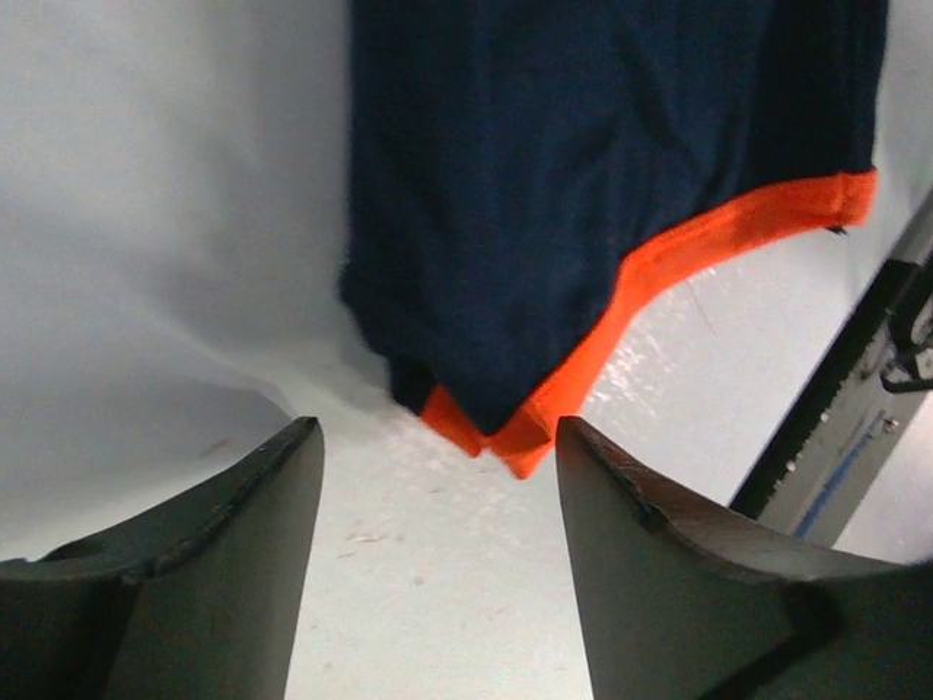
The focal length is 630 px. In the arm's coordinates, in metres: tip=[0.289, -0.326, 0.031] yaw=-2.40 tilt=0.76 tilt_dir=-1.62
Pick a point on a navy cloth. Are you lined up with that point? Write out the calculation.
Navy cloth: at (566, 123)
Going straight down, the gripper lands at: (394, 400)
Gap right in the picture ~ 0.049 m
Gap up in the picture ~ 0.068 m
Picture right, in the arm's axes = (cos(yaw), sin(yaw)) = (cos(-2.40), sin(-2.40)) = (-0.737, -0.675)
Picture up, in the arm's axes = (-sin(yaw), cos(yaw)) = (0.675, -0.737)
Move = gap right * picture right + gap up * picture up = 0.049 * (-0.737, -0.675) + 0.068 * (0.675, -0.737) = (0.010, -0.083) m
New position = tip + move = (0.289, -0.326) + (0.010, -0.083) = (0.299, -0.409) m
Length of the move = sqrt(0.010**2 + (-0.083)**2) = 0.084 m
Lined up (within 0.02 m)? 0.084 >= 0.02, so no
